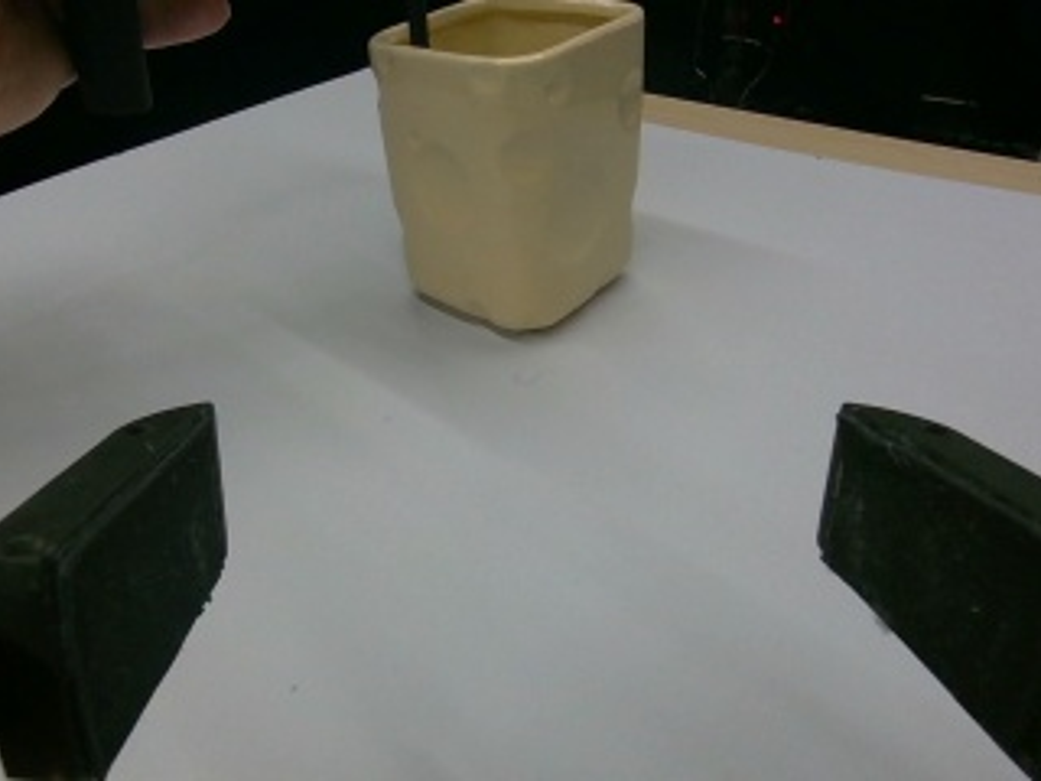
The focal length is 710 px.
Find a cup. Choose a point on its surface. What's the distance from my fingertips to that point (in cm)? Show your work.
Where the fingertips would meet: pixel (516, 430), depth ≈ 11.2 cm
Cup: pixel (512, 154), depth ≈ 23.9 cm
Forward = object depth − fingertip depth = 23.9 − 11.2 = 12.7 cm
Right of the fingertips ≈ 0.9 cm
Down from the fingertips ≈ -8.6 cm
Total distance = √(forward² + right² + down²) = √(12.7² + 0.9² + (-8.6)²) = 15.4 cm
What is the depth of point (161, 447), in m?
0.08
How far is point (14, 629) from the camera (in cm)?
5.9
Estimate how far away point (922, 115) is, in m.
1.59
